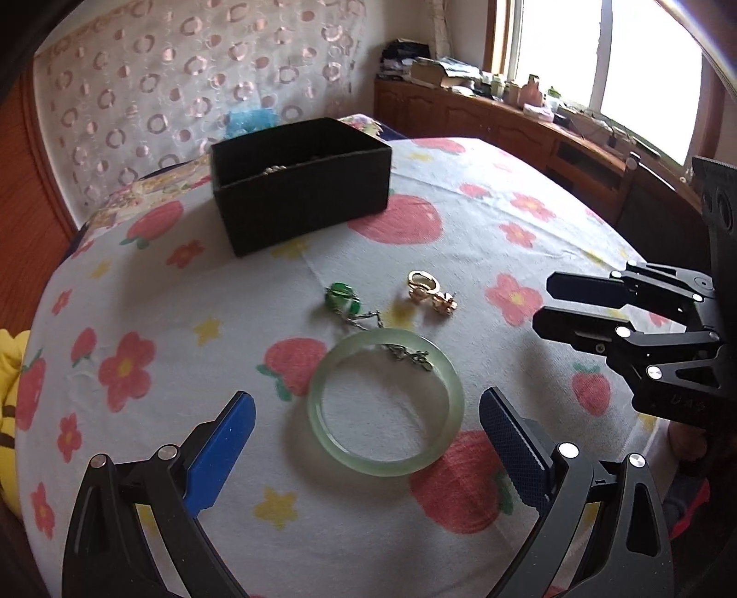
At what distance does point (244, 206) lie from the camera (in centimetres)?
16.0

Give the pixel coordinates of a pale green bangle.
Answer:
(385, 400)

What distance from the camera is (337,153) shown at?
9.87 inches

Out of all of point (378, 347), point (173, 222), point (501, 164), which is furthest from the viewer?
point (501, 164)

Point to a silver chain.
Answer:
(405, 354)

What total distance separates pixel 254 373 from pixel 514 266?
18.9 cm

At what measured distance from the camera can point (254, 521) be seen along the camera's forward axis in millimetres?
90

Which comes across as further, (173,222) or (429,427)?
(173,222)

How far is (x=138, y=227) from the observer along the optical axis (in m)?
0.225

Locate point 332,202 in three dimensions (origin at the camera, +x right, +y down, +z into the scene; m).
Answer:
(-0.026, -0.080, 0.192)

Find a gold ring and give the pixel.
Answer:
[428,292]

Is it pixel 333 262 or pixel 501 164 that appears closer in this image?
pixel 333 262

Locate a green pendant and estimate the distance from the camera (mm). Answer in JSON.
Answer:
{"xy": [342, 296], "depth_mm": 158}

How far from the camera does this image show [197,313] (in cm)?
15.7

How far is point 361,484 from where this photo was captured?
0.342 feet

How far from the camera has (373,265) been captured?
18.4 centimetres

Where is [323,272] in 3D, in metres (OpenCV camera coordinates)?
(-0.029, -0.026, 0.179)

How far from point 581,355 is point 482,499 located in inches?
4.40

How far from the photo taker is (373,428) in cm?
12.0

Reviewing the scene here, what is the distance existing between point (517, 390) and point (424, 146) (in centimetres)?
33.9

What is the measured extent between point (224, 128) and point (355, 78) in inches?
40.49
